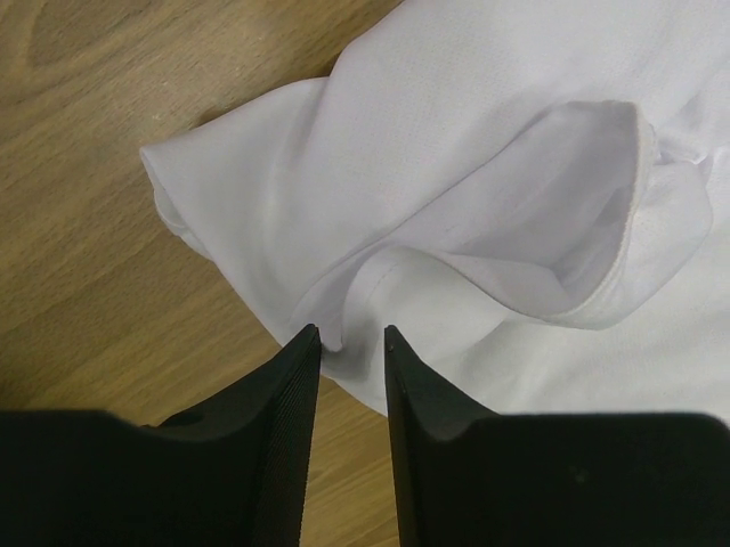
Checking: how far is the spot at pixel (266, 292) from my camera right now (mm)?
155 millimetres
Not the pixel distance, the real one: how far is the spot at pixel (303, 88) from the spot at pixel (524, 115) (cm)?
6.8 centimetres
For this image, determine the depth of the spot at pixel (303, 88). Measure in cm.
13.4 centimetres
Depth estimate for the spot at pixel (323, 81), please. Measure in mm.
135 millimetres
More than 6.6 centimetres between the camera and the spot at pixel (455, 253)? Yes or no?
yes
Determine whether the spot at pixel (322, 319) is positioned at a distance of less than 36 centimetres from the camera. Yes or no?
yes
